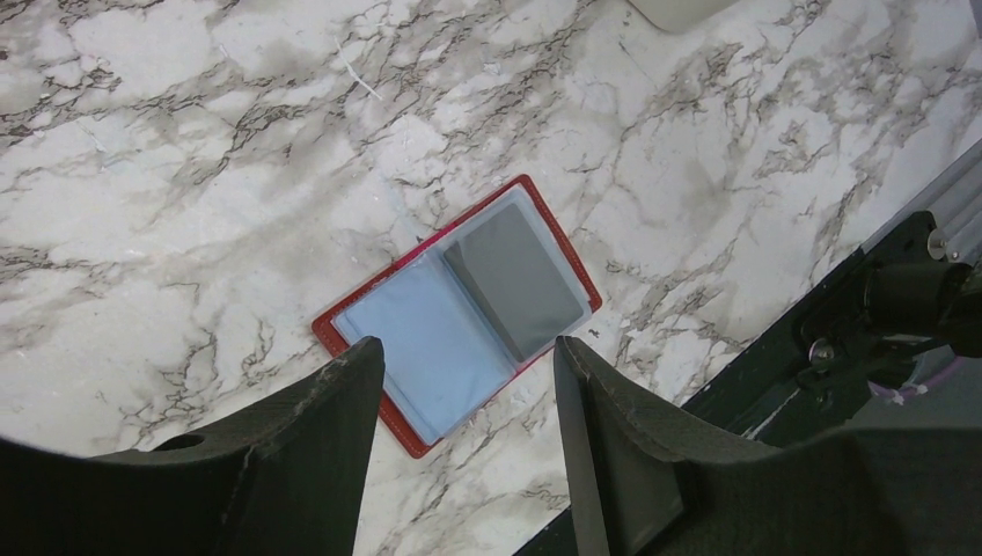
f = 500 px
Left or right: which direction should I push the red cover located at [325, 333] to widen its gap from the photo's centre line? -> left
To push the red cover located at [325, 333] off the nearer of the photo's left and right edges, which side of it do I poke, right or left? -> right
